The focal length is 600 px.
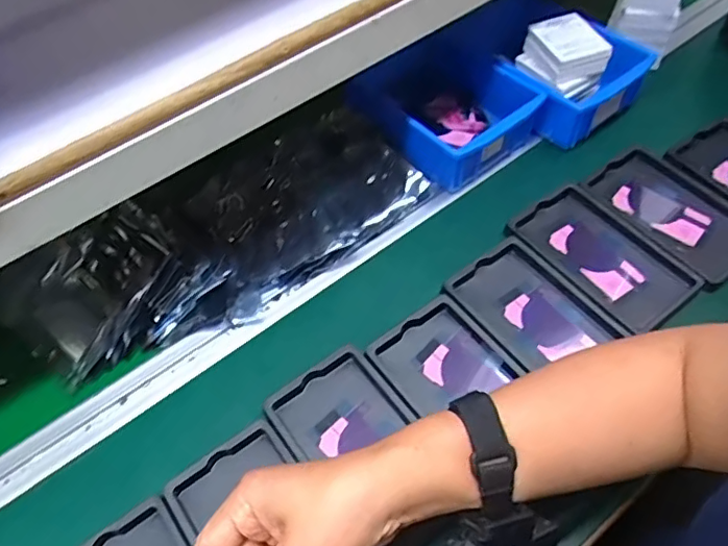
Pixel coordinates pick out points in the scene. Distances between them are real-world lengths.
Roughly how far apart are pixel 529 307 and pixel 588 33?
284 mm

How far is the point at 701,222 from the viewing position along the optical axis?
577mm

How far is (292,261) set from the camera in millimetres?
568

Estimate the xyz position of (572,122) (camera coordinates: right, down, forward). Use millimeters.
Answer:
(217, -157, 626)

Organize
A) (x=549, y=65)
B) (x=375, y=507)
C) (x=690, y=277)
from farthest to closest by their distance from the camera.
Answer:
(x=549, y=65) → (x=690, y=277) → (x=375, y=507)

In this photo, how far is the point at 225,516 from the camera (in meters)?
0.337

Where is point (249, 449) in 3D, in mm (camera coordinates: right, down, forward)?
(-90, 139, 472)

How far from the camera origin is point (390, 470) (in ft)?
1.077

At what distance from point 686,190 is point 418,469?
444 millimetres

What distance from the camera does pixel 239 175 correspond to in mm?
667

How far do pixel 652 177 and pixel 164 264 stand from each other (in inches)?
19.21

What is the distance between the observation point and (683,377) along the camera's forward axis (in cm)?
36.1

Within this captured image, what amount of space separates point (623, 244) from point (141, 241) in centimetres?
44.2

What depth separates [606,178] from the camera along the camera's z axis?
62.8 centimetres

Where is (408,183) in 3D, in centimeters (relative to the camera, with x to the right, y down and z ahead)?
(4.4, -8.9, 59.8)

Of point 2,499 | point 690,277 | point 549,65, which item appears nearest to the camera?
point 2,499

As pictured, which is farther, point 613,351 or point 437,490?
point 613,351

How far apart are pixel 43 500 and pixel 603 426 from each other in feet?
1.370

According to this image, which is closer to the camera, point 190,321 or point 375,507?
point 375,507

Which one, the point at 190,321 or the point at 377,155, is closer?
the point at 190,321

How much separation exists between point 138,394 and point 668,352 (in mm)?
413

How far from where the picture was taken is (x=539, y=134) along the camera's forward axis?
0.648 meters

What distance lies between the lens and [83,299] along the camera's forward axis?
0.527 metres
